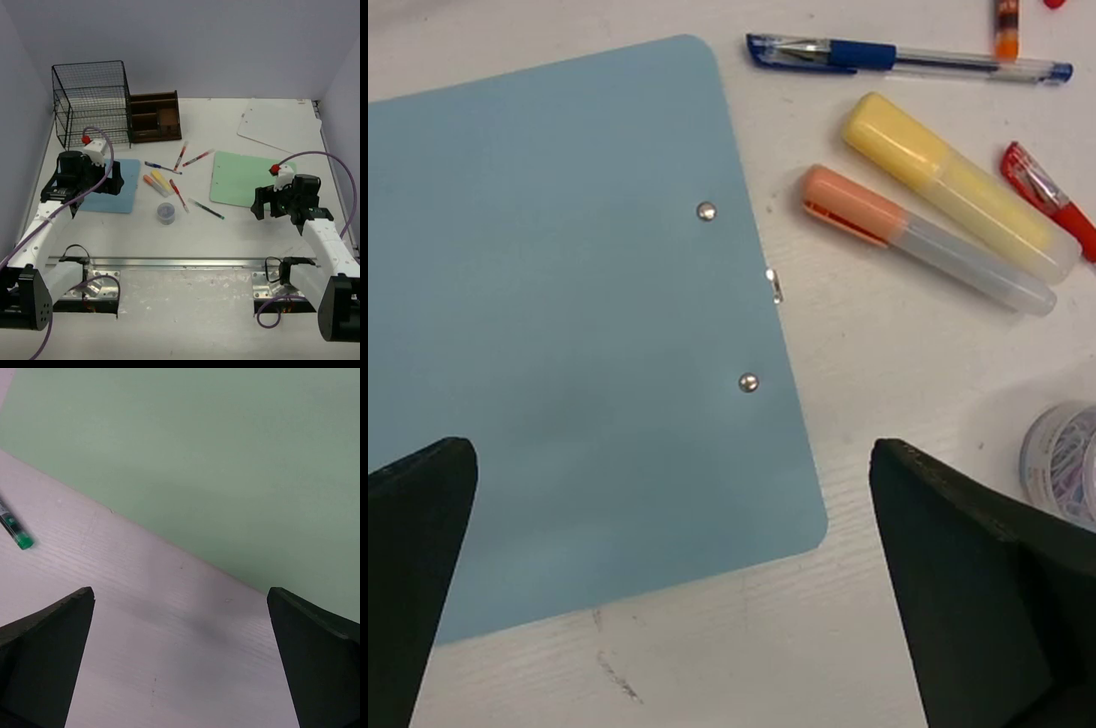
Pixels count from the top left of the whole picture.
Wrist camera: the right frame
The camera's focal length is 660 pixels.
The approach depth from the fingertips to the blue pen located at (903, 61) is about 21.1 cm.
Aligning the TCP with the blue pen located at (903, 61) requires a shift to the right.
